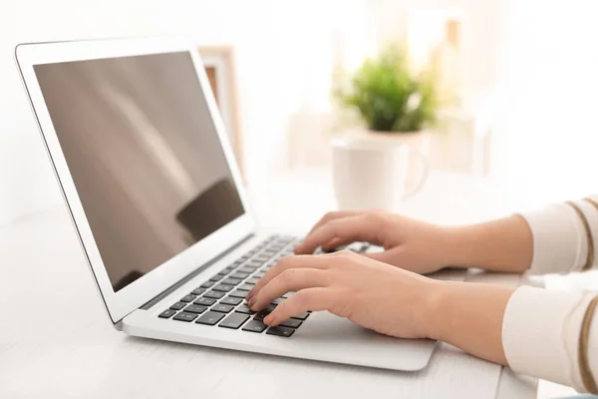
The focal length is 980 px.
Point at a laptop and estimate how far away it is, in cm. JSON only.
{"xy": [173, 202], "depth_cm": 87.1}
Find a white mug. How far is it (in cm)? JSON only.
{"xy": [373, 173], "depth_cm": 104.2}
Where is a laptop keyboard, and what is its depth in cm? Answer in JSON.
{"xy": [234, 293], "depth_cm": 78.7}
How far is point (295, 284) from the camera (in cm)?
72.9
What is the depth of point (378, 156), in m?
1.035
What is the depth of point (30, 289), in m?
0.844
